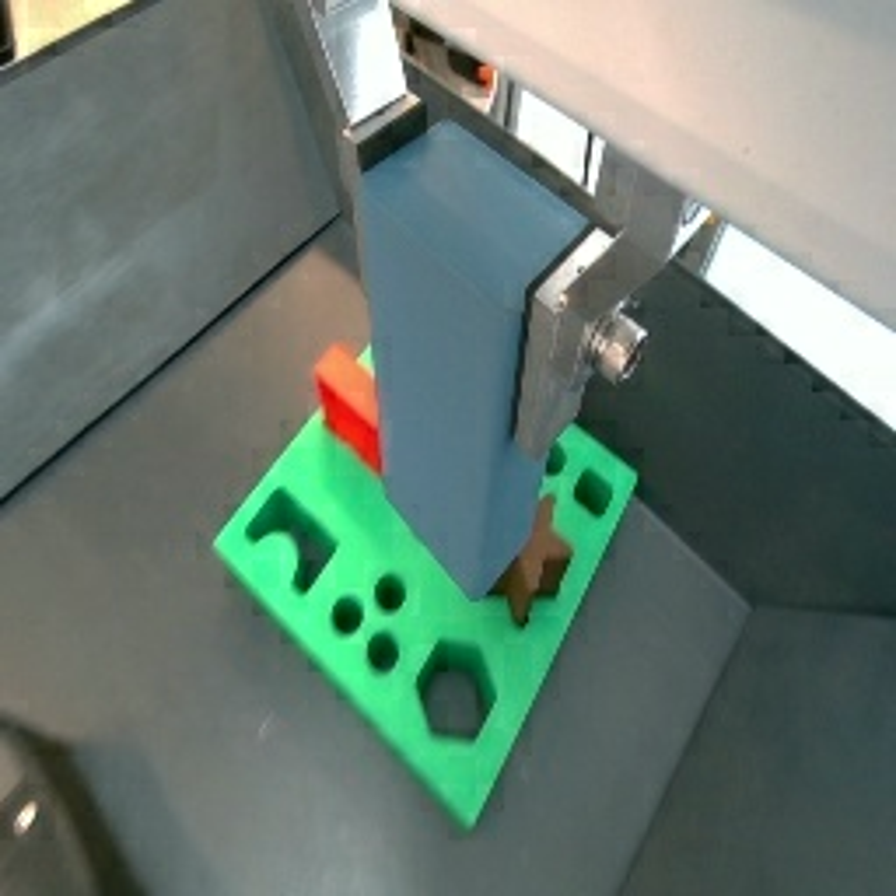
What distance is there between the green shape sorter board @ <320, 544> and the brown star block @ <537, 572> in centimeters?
17.6 cm.
